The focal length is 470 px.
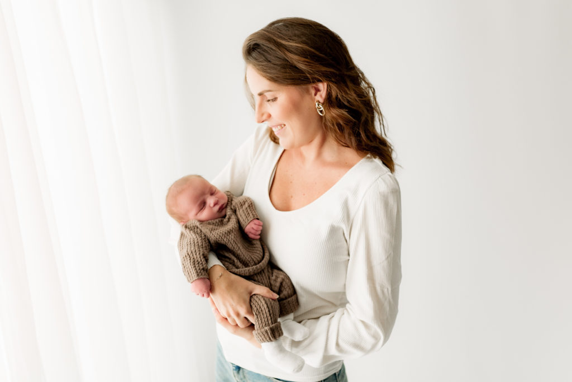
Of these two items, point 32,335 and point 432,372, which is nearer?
point 32,335

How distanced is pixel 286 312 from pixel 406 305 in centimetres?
104

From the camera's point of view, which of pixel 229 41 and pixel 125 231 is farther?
pixel 229 41

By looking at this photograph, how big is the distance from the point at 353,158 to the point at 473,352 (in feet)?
4.28

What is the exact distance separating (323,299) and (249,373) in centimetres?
32

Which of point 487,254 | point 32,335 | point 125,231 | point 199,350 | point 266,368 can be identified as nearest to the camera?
point 32,335

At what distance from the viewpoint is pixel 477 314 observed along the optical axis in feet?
6.73

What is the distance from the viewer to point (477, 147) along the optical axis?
1.87 m

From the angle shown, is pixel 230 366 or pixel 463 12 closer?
pixel 230 366

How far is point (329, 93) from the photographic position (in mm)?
1265

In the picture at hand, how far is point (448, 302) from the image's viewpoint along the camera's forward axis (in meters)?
2.09

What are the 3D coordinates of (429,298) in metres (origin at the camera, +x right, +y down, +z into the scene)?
(0.65, 0.48, 2.12)

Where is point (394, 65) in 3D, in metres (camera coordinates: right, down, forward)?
(0.44, -0.50, 1.91)

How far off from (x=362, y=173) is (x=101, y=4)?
1091 mm

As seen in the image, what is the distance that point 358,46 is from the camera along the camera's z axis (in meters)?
1.94

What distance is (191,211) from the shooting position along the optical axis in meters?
1.40

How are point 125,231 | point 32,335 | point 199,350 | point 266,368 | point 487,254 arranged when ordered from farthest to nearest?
point 199,350 → point 487,254 → point 125,231 → point 266,368 → point 32,335

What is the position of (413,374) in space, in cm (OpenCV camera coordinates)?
(61, 88, 228)

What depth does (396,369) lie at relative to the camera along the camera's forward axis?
7.54 ft

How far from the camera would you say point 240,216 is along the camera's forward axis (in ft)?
4.43

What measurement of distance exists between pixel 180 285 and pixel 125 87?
954 millimetres

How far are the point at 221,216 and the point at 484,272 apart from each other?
1.21 m

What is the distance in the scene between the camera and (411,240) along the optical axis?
207cm
